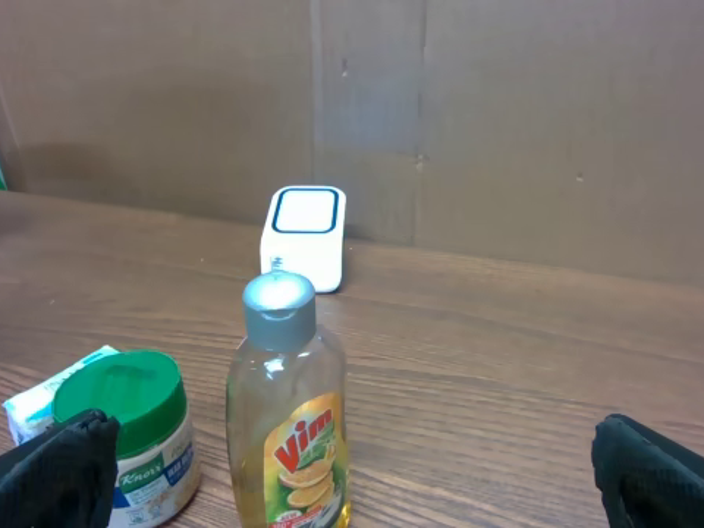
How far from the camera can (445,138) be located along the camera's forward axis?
585mm

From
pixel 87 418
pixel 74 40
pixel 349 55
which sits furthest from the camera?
pixel 74 40

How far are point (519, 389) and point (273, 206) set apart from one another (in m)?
0.336

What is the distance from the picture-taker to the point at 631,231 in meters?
0.545

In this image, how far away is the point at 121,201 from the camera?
85.8 cm

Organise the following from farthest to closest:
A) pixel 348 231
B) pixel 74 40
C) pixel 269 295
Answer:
pixel 74 40, pixel 348 231, pixel 269 295

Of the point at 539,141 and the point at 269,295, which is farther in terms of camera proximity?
the point at 539,141

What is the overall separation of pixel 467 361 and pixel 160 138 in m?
0.600

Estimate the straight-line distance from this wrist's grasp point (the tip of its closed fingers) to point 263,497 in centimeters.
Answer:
16.9

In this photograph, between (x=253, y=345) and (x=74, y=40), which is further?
(x=74, y=40)

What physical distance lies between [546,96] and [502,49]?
0.072 metres

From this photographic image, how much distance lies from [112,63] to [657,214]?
79.0 cm

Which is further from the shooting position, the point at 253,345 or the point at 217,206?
the point at 217,206

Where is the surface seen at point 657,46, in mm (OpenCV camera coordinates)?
(310, -220, 466)

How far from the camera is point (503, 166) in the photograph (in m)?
0.571

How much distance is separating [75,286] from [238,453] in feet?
1.386

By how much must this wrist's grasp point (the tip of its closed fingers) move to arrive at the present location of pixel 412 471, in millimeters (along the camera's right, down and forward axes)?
(38, 103, 219)

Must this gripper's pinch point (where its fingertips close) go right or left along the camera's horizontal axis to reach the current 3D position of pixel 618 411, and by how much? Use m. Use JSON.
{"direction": "right", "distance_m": 0.204}

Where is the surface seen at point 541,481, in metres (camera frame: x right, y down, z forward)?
(0.124, 0.142, 0.305)

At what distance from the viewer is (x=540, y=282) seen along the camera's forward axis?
559 mm

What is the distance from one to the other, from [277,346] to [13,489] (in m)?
0.147

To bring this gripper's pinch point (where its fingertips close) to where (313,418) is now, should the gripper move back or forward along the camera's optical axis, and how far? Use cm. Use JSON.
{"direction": "forward", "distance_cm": 12.8}

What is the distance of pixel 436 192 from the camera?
0.617m

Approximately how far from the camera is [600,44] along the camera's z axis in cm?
48.4

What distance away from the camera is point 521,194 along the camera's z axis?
0.577 meters

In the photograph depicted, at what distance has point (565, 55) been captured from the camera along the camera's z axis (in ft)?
1.639

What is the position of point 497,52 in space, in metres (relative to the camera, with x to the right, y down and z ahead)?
(0.163, -0.237, 0.523)
